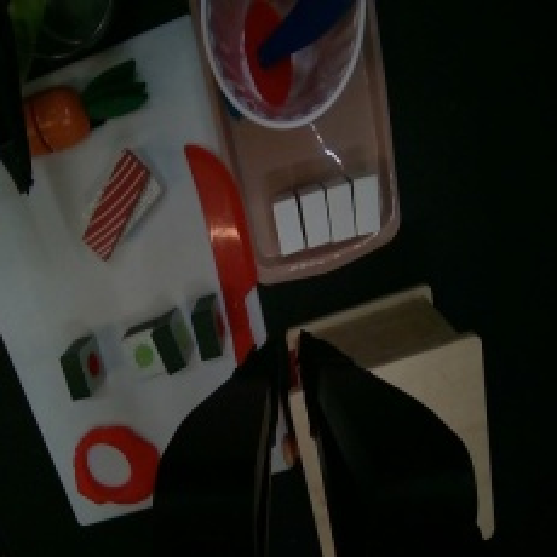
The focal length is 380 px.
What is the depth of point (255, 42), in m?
0.306
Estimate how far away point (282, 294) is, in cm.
38.5
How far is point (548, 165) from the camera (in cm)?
35.6
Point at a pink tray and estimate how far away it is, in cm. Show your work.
Pixel: (354, 139)
Edges: (224, 144), (387, 107)
Apparent size = sqrt((387 - 224)^2 + (144 - 107)^2) = 167 px
Actual size ≈ 14.6 cm
Distance from the camera = focal length * actual size / apparent size = 380 * 14.6 / 167 = 33.2 cm
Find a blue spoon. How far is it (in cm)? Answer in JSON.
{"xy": [308, 20], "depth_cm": 25.3}
